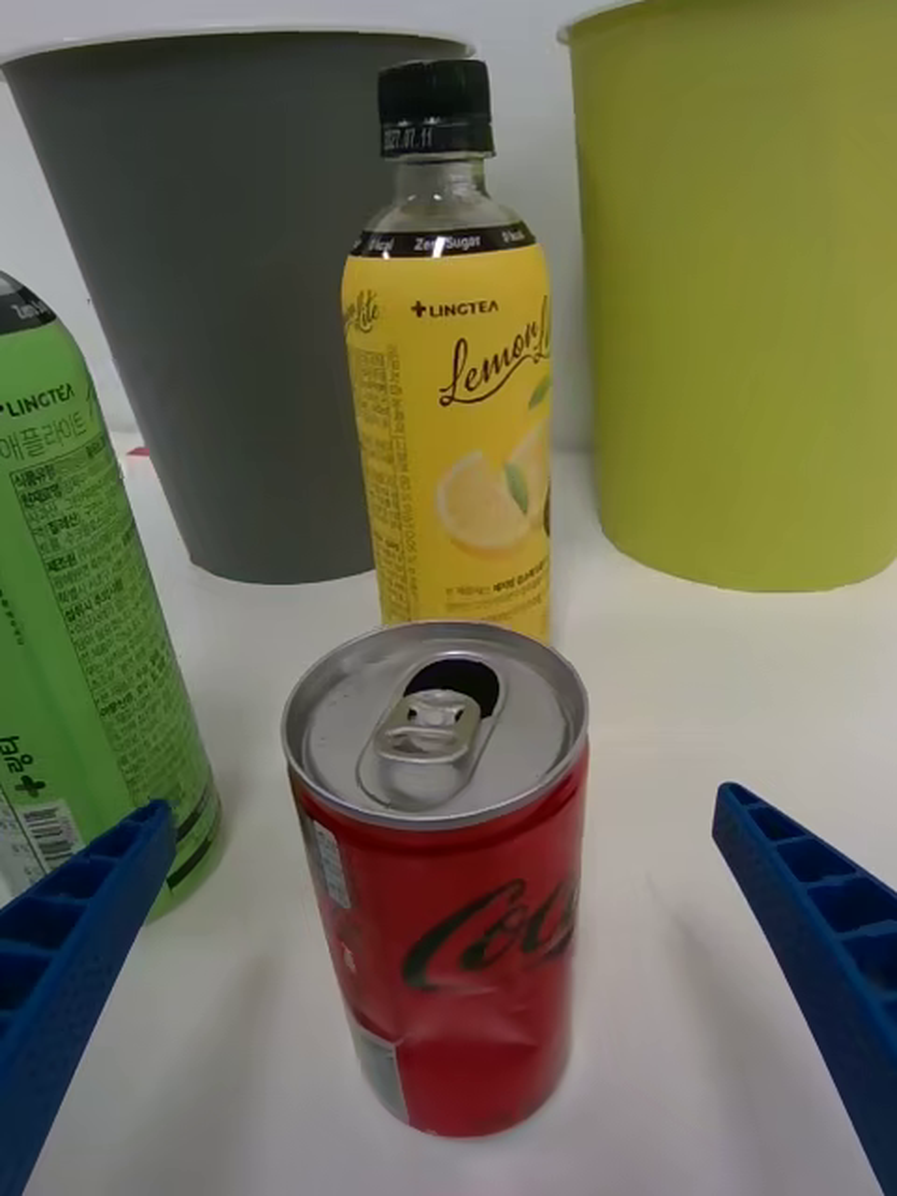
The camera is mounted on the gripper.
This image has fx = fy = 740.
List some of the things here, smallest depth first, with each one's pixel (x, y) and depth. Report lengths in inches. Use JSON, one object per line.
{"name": "red soda can", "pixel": [438, 770], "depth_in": 4.5}
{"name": "green bottle", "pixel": [98, 724], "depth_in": 7.0}
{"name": "yellow bottle", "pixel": [445, 294], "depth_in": 7.7}
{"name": "yellow-green bin", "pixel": [737, 157], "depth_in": 10.1}
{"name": "gray bin", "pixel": [212, 193], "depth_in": 10.9}

